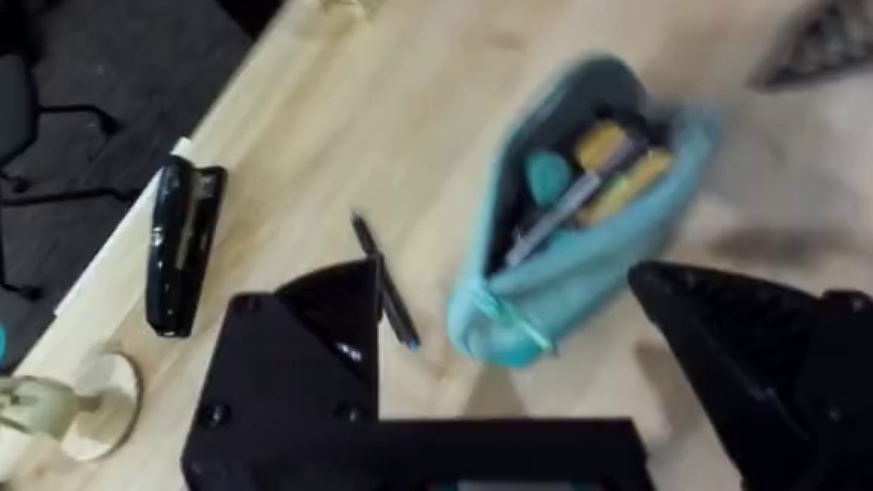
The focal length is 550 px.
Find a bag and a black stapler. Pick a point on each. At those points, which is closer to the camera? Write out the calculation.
Bag: pixel (516, 307), depth ~ 38.2 cm
Black stapler: pixel (192, 186), depth ~ 57.4 cm
Comparison: 38.2 < 57.4
Closer to the camera: bag
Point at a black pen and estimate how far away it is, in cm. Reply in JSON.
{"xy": [397, 315], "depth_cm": 45.2}
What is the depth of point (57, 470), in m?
0.557
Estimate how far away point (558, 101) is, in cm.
40.1
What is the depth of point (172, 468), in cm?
50.1
